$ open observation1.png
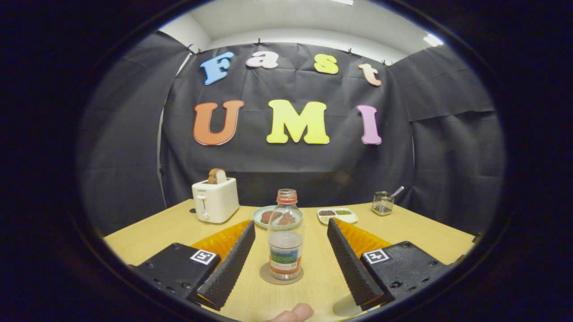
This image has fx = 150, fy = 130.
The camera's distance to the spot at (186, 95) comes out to 67.3cm.
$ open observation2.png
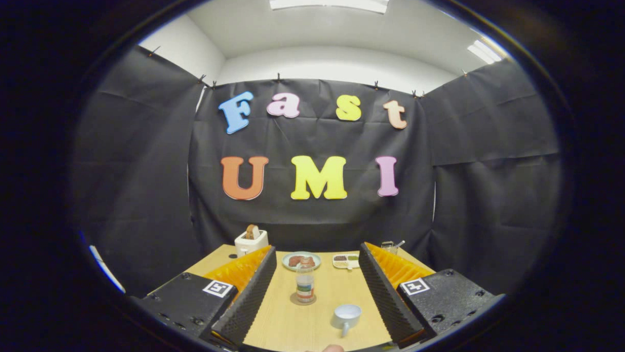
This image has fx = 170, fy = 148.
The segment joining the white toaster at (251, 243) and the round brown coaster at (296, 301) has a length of 37.2cm.
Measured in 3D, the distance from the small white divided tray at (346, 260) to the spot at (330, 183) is 52.1cm.
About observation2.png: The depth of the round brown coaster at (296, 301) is 42.1cm.
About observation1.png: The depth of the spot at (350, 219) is 48.7cm.
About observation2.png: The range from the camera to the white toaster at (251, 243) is 67.8cm.
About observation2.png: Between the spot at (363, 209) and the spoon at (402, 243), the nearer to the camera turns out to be the spoon at (402, 243).
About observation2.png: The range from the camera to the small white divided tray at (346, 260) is 74.7cm.
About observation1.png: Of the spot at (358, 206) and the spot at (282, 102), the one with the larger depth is the spot at (282, 102).
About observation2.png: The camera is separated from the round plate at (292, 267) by 68.4cm.
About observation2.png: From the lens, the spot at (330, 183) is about 101.5cm away.
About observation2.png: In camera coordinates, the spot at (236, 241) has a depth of 67.0cm.
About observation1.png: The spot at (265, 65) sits 74.5cm from the camera.
